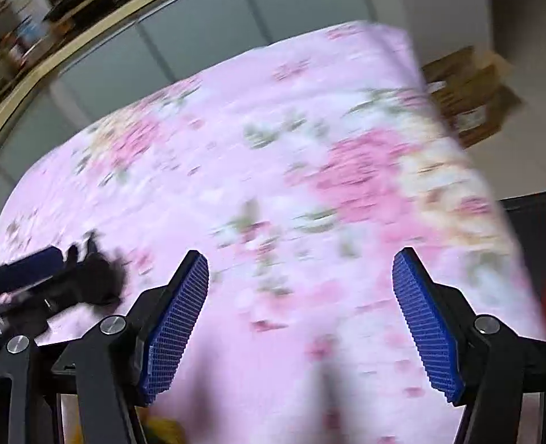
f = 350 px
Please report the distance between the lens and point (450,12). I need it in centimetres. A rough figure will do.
81 centimetres.

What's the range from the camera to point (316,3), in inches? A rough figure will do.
39 inches.

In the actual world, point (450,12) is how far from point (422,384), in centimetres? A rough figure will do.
106 centimetres.

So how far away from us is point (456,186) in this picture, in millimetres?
203 millimetres.

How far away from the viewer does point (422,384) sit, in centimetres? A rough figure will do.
15 centimetres.

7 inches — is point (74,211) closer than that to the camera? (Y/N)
N.

